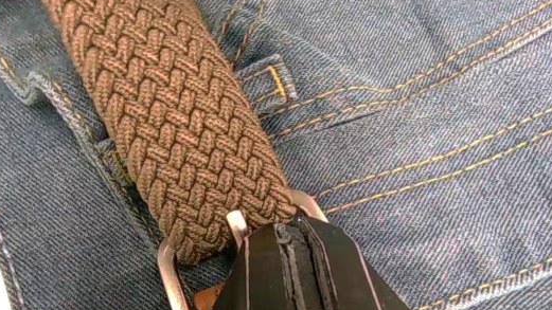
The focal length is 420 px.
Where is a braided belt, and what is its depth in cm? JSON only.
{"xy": [161, 85], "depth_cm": 8.8}
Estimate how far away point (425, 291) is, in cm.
9.8
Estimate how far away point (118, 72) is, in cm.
8.7
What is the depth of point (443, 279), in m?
0.10
